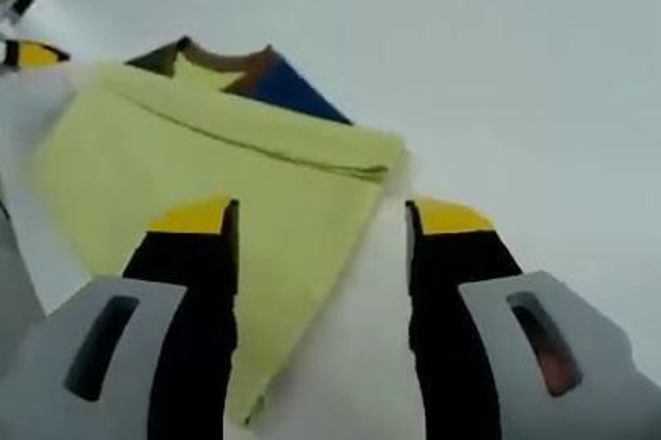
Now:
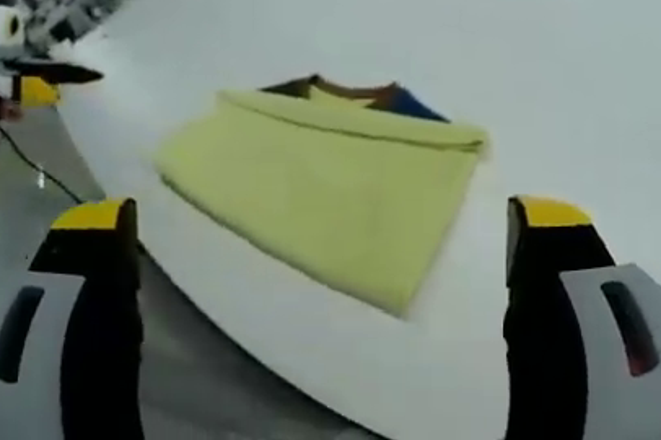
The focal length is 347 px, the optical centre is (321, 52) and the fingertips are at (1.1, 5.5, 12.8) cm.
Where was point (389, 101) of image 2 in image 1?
[260, 76]
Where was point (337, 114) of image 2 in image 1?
[191, 100]
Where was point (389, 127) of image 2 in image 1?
[243, 127]
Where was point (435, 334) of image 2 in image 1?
out of view
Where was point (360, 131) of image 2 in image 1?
[211, 128]
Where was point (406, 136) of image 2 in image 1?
[257, 141]
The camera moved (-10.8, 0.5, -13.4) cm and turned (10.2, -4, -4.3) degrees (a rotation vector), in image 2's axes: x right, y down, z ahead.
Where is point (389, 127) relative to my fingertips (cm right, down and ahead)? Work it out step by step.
In image 1: (243, 127)
Lens distortion: small
Without the rotation = (243, 127) rotated by (-10.2, 4, 4.3) degrees = (257, 188)
Shift in x = 257 - 389 = -132 px
Pixels from centre = 257 - 321 = -64 px
Depth = (focal length * move right - pixels from centre * move ahead) / shift = (347 * (-10.8) - (-64) * (-13.4)) / (-132) = (-3747.6 - 857.6) / (-132) = -4605.2 / (-132) = 34.9 cm
Right of the camera: about 7.1 cm
Down from the camera: about 7.9 cm
From the fingertips = (right, down, depth) - fingertips = (7.1, 7.9, 34.9) - (1.1, 5.5, 12.8) = (6.0, 2.4, 22.1) cm
Between the fingers? no
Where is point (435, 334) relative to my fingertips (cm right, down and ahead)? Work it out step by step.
In image 1: out of view, so can't triangulate
Estimated depth: about 17.0 cm
Right of the camera: about 7.9 cm
Down from the camera: about 19.6 cm
From the fingertips = (right, down, depth) - fingertips = (7.9, 19.6, 17.0) - (1.1, 5.5, 12.8) = (6.8, 14.1, 4.2) cm
Between the fingers? no
